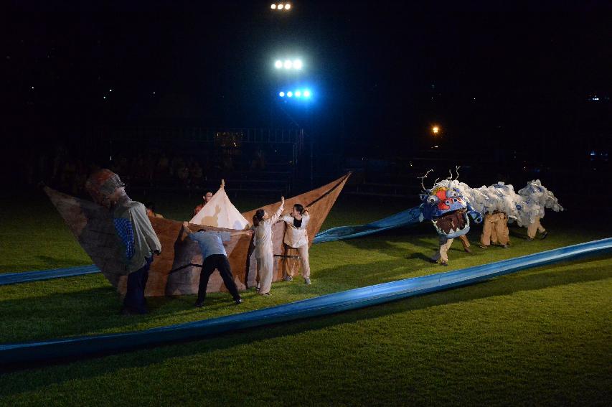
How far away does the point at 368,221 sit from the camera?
1905 centimetres

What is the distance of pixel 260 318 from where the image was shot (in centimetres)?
789

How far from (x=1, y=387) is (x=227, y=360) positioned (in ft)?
7.32

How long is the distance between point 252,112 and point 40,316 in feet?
88.6

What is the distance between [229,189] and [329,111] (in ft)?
35.0

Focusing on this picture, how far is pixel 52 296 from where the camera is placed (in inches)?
379

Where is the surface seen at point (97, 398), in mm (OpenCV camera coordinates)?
(-1947, 1820, 5859)

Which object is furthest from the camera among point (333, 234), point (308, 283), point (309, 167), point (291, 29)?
point (291, 29)

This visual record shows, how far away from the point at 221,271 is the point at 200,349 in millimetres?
1933

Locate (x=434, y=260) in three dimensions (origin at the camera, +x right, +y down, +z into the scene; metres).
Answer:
(2.59, 1.14, 12.63)

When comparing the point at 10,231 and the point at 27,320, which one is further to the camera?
the point at 10,231

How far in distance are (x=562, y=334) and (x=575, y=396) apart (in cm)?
207

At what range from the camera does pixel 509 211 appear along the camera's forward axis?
1421cm

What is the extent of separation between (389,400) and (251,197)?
19.4 meters

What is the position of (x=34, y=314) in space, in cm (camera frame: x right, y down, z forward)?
(-374, 152, 864)

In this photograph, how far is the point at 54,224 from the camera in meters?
17.3

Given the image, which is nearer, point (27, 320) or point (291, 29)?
point (27, 320)

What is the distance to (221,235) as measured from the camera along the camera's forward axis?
30.8 ft

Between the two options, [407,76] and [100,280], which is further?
[407,76]

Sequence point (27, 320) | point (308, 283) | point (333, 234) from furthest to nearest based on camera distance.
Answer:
point (333, 234), point (308, 283), point (27, 320)

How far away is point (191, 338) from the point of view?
7.48m

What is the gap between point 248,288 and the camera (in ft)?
33.3

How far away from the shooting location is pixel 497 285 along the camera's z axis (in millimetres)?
10609
